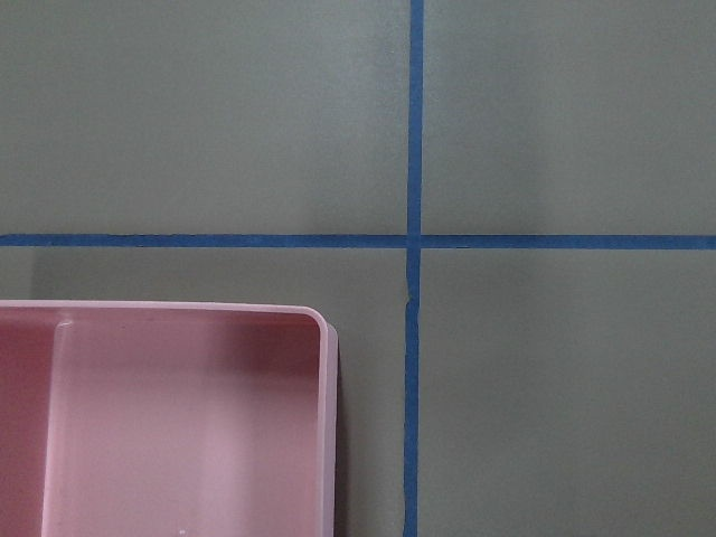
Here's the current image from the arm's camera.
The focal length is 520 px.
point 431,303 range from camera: 383 mm
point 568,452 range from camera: 364 mm
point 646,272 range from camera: 370 mm
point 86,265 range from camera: 412 mm
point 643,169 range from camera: 376 mm
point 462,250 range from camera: 384 mm
